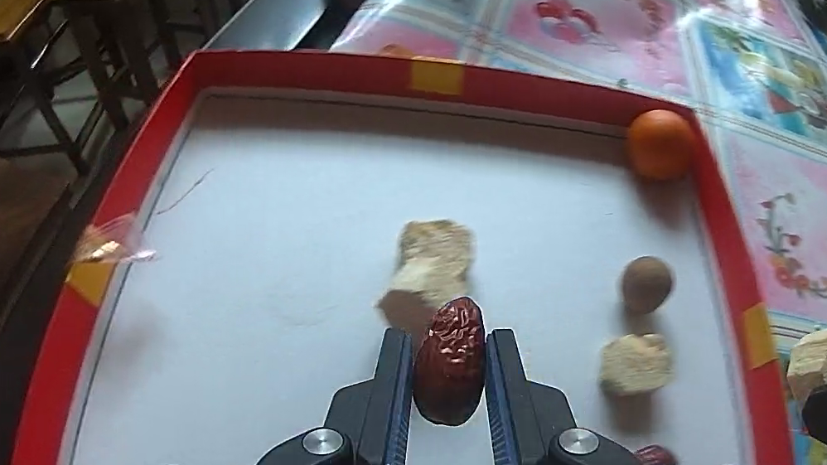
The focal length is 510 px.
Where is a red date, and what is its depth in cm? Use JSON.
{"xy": [449, 363], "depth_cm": 11.3}
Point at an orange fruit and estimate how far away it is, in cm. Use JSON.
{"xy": [660, 138], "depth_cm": 22.3}
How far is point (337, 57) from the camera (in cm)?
23.3
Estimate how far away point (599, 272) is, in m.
0.207
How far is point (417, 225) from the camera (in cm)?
18.9
